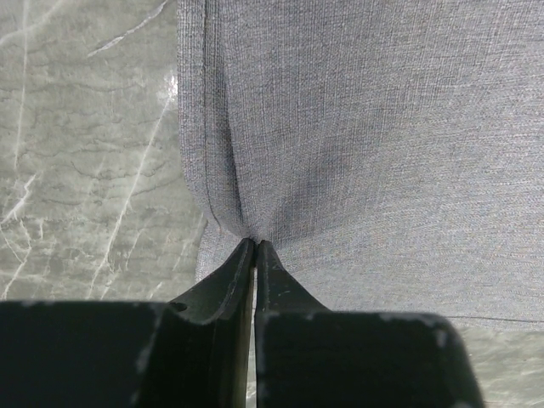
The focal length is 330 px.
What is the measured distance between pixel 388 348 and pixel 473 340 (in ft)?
0.92

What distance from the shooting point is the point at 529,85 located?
135 millimetres

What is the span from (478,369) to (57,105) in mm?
353

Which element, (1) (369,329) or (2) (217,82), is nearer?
(1) (369,329)

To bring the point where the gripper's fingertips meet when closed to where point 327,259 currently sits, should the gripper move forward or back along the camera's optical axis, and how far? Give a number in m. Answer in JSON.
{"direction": "forward", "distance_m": 0.043}

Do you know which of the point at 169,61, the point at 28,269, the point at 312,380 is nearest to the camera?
the point at 312,380

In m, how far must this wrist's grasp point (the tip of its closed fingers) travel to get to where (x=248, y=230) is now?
0.02

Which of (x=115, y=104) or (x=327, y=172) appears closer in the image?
(x=115, y=104)

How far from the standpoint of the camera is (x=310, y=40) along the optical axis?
0.12m

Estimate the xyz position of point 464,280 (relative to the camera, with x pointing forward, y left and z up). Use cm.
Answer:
(20.8, -12.2, -4.7)

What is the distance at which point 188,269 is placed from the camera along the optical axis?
7.78 inches

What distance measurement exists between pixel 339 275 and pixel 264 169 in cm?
8.8

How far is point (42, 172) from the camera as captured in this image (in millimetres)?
155

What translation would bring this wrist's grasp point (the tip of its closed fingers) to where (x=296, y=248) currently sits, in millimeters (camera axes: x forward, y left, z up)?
(35, -20, -6)

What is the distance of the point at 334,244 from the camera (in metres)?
0.18

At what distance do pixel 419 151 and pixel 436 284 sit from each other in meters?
0.10

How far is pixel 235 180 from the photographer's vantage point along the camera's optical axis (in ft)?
0.51

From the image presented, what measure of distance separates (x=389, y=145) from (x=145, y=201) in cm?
12.0

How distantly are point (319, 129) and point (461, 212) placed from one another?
9.4 centimetres

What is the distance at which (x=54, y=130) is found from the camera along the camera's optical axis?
0.467 feet

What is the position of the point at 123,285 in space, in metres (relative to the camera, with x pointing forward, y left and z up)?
(0.205, 0.091, -0.049)

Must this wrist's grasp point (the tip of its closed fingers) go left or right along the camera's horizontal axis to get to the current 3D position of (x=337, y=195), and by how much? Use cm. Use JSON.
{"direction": "right", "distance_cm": 3.9}

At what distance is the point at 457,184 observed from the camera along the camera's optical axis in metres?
0.17

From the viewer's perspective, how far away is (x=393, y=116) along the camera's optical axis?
14.2cm

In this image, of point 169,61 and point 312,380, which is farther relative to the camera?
point 169,61

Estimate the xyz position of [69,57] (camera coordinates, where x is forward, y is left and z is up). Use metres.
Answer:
(0.125, 0.076, 0.056)

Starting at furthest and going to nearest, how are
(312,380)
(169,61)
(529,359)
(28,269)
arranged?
(529,359) → (28,269) → (169,61) → (312,380)
